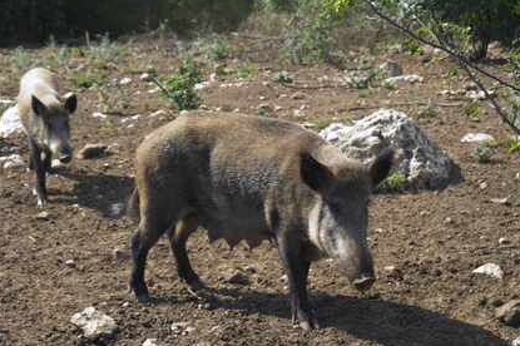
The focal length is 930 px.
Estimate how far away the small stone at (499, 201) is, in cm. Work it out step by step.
Edges: (489, 202), (510, 200)
Real span ≈ 16.3 cm
Span in the image = √((510 − 489)² + (202 − 200)²) = 21 px
Depth = focal length × real span / span in the image = 930 × 16.3 / 21 = 721.9 cm
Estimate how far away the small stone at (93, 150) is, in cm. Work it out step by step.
Edges: (77, 154), (108, 151)
Real span ≈ 33.9 cm
Span in the image = √((108 − 77)² + (154 − 151)²) = 31 px
Depth = focal length × real span / span in the image = 930 × 33.9 / 31 = 1017.0 cm
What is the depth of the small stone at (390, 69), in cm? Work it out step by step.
Edges: (379, 68), (402, 68)
Real span ≈ 31.9 cm
Span in the image = 402 − 379 = 23 px
Depth = focal length × real span / span in the image = 930 × 31.9 / 23 = 1289.9 cm
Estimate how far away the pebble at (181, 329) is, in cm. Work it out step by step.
Edges: (170, 328), (195, 328)
Real span ≈ 15.7 cm
Span in the image = 195 − 170 = 25 px
Depth = focal length × real span / span in the image = 930 × 15.7 / 25 = 584.0 cm
